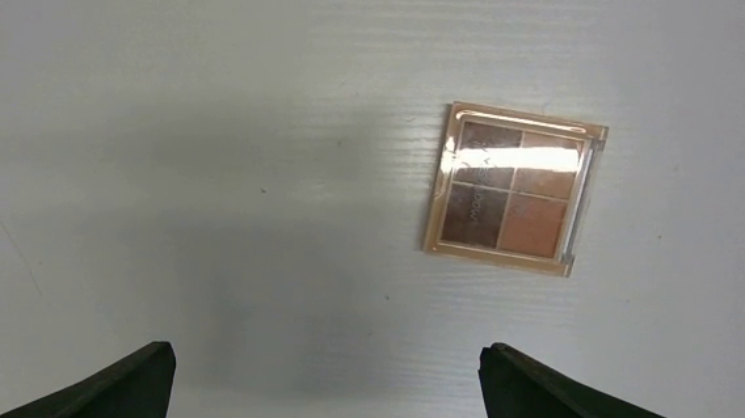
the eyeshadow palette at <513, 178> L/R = right
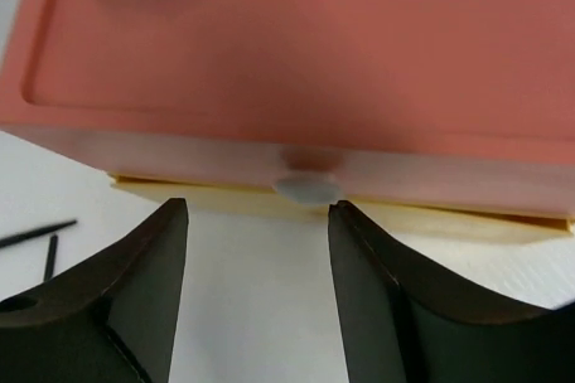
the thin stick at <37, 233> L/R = left
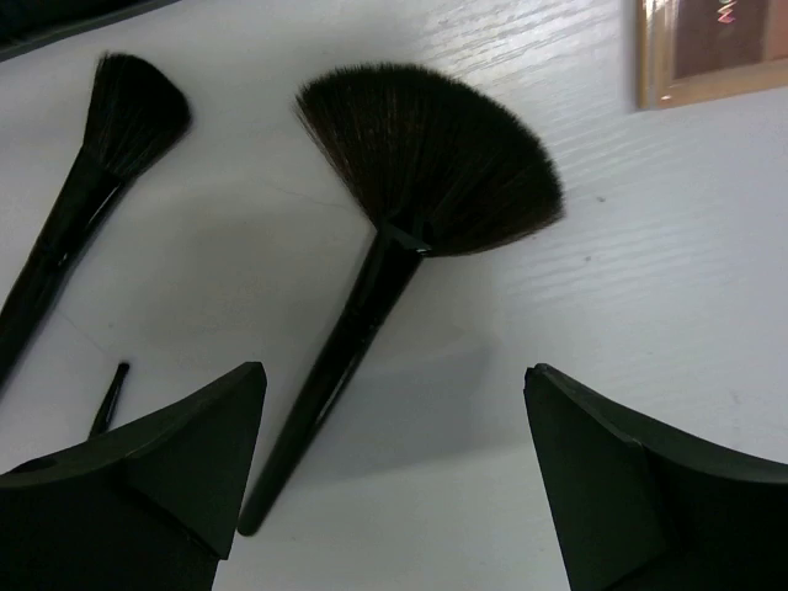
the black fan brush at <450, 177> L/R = right
